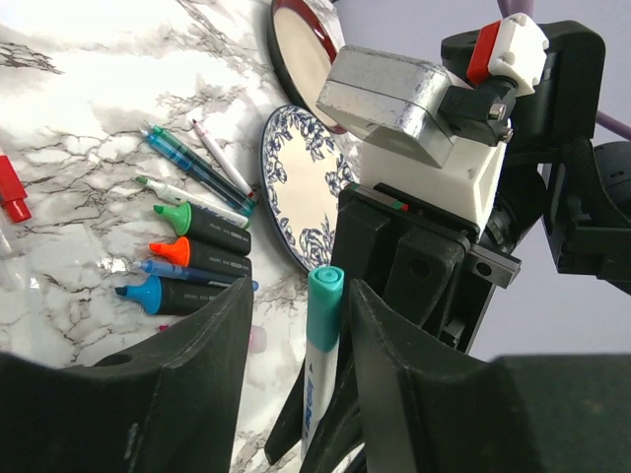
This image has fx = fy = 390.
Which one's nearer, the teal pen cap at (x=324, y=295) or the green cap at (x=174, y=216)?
teal pen cap
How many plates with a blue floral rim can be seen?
One
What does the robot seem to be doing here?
Picking up or sorting pens and markers
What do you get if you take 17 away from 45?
28
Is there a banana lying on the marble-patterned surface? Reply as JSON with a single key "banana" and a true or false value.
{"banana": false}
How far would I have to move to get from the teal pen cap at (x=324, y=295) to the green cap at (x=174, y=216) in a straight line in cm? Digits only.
19.1
